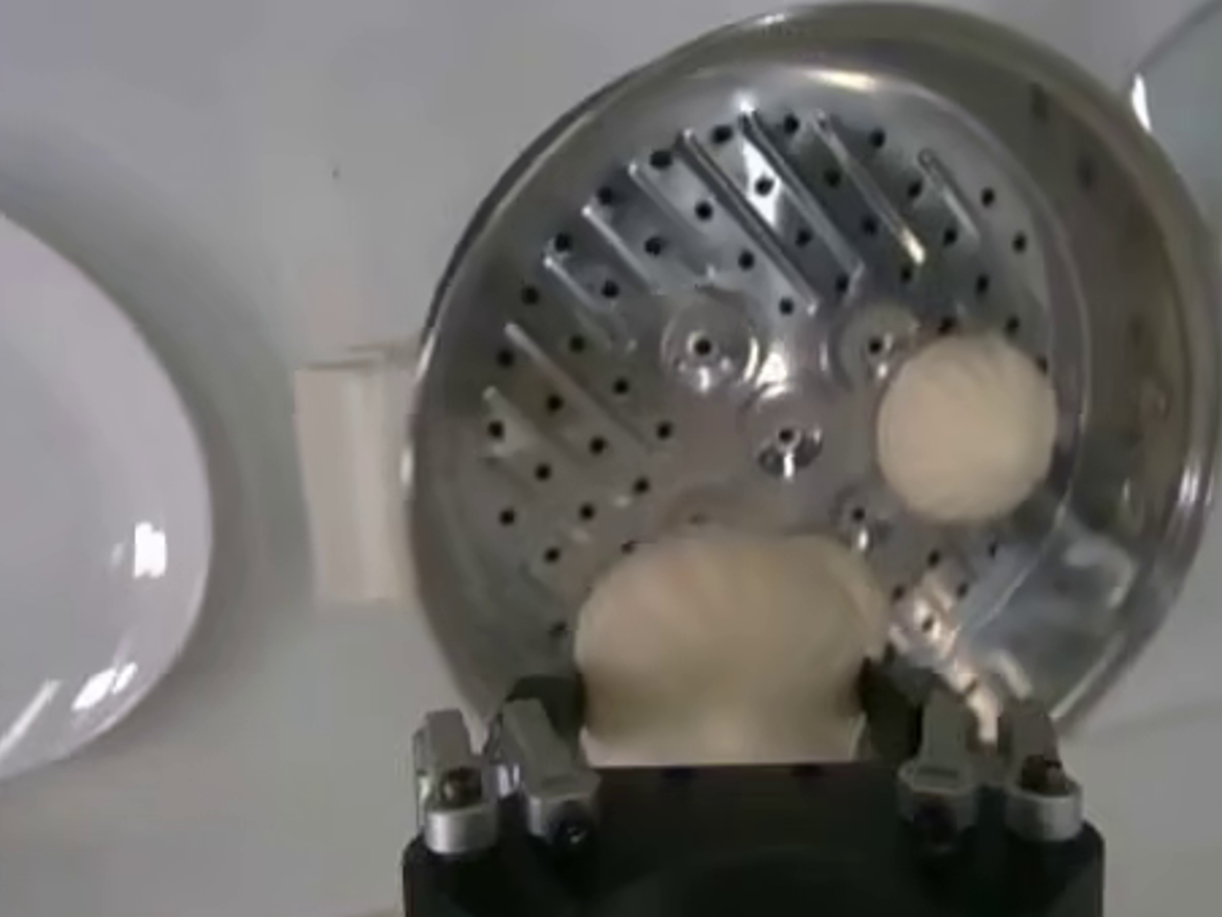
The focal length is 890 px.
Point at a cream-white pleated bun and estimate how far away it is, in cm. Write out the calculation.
Location: (971, 401)
Opposite edges: (966, 336), (966, 520)
Span in the image = 520 − 336 = 184 px
True span ≈ 7.3 cm
Distance from the camera = focal length × true span / span in the image = 890 × 7.3 / 184 = 35.3 cm
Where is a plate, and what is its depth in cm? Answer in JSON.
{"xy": [22, 488], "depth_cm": 43.9}
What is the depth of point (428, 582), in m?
0.301
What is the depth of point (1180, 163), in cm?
53.8
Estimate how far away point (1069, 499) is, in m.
0.399
